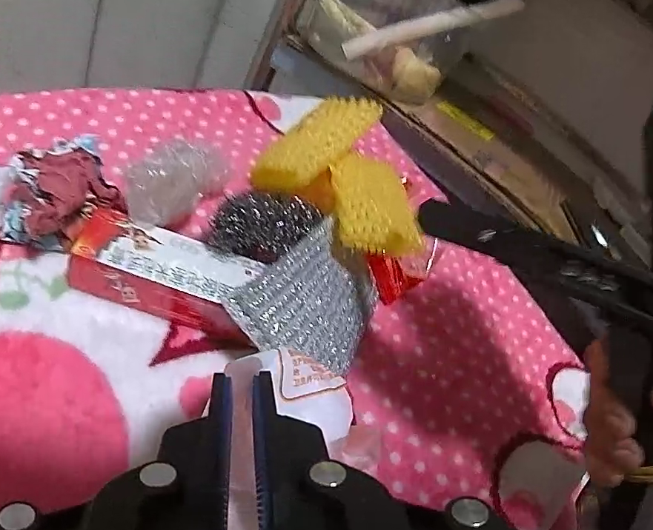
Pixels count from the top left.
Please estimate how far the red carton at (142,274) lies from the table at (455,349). 223 millimeters
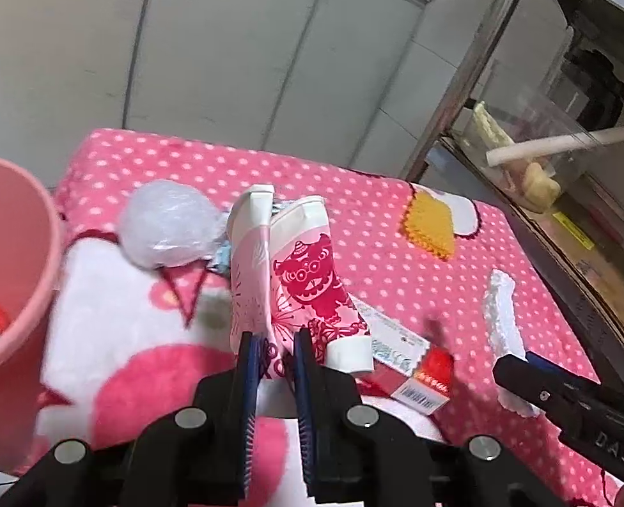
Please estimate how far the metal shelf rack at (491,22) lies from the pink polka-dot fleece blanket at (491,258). 367 millimeters
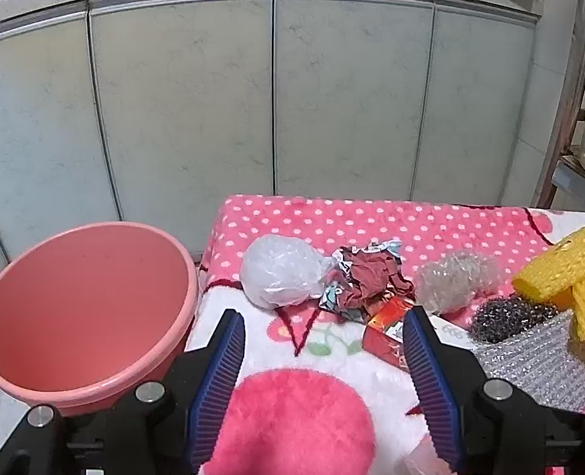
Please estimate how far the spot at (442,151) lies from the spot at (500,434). 1074 millimeters
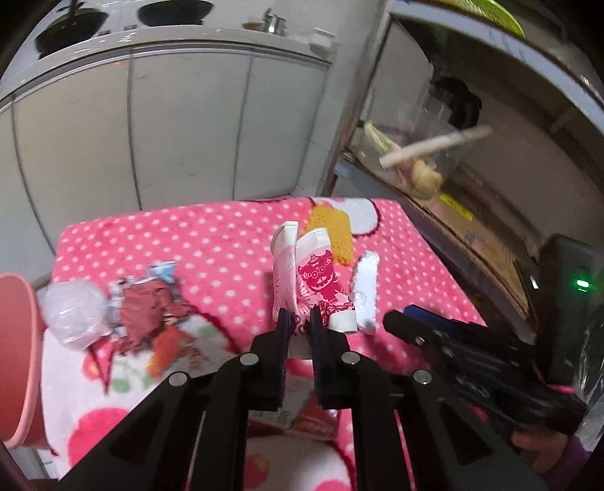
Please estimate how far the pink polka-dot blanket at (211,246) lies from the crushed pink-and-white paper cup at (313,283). 140 millimeters
